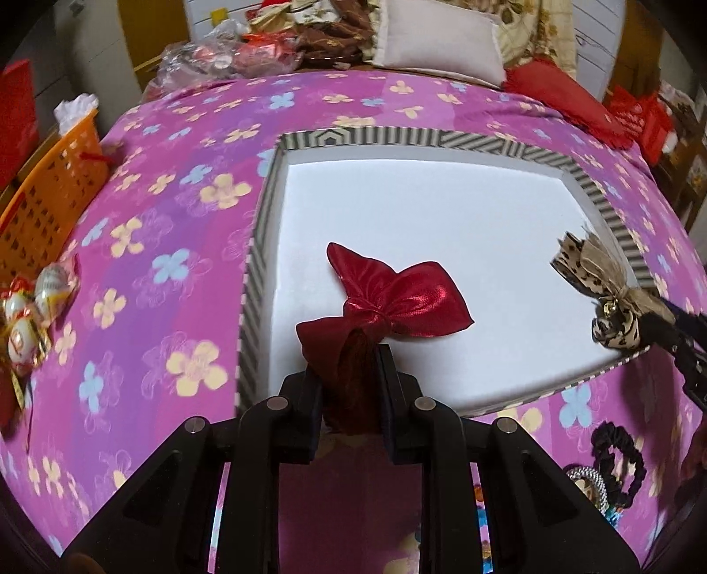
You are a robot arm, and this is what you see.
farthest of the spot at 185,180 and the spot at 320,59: the spot at 320,59
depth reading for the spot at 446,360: 0.14 m
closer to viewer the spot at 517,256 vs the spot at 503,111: the spot at 517,256
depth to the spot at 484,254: 0.18 m
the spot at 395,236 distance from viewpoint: 0.19 m
